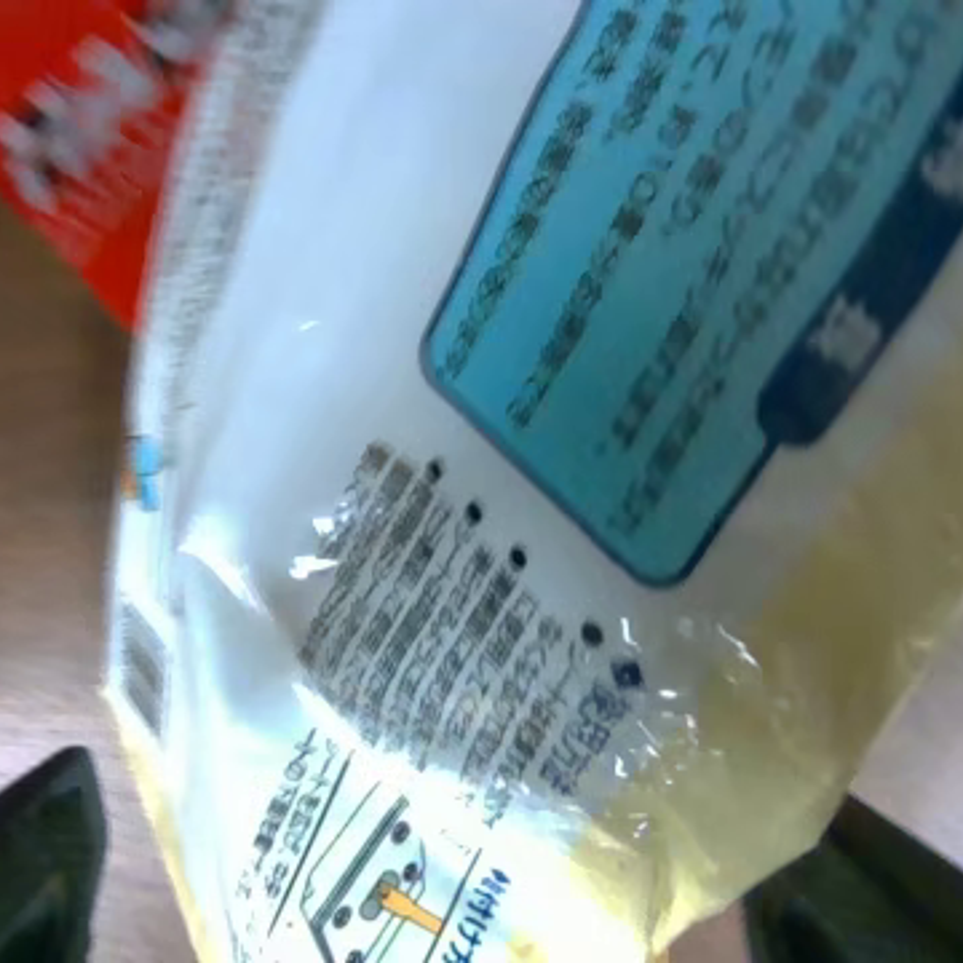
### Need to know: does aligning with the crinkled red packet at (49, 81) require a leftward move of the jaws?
yes

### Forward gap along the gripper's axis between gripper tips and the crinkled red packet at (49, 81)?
Roughly 9.7 centimeters.

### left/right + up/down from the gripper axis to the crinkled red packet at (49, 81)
Left 6.5 centimeters, up 6.9 centimeters.

